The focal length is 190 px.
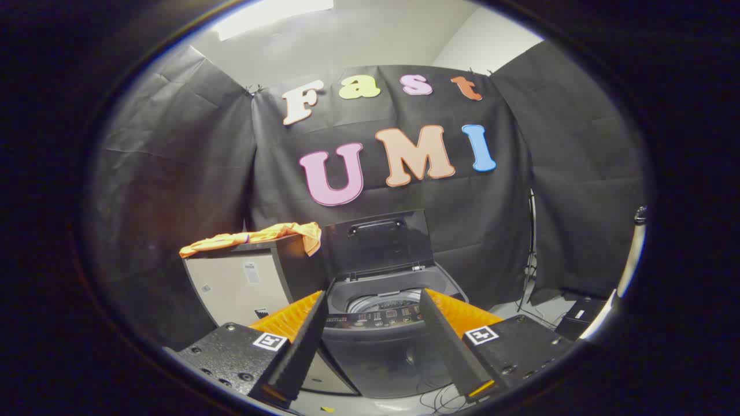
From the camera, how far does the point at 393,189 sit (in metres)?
0.814

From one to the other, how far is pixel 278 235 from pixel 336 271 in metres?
0.305

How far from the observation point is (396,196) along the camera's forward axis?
2.682 ft

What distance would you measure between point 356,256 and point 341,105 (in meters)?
0.835

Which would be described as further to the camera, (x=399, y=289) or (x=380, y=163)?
(x=380, y=163)

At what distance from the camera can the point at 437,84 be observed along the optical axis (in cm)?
79.5

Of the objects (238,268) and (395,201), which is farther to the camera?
(395,201)

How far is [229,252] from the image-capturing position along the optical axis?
1.065 ft

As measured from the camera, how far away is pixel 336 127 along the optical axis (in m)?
0.802

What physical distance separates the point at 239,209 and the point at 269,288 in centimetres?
59.8

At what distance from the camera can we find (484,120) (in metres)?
0.784

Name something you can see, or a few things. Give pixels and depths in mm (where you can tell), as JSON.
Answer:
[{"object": "orange garment", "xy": [254, 237], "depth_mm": 374}, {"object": "cabinet", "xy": [243, 283], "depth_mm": 332}, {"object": "open-lidded washing machine", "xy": [384, 323]}]

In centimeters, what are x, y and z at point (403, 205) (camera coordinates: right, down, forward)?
(13.0, -5.0, 82.1)

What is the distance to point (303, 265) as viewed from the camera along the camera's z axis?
0.451 metres

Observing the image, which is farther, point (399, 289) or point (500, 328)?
point (399, 289)

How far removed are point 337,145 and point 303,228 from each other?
1.666 feet

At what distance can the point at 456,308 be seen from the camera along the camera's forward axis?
0.104 m

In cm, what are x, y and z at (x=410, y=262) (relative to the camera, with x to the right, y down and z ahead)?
(12.6, 18.2, 62.6)
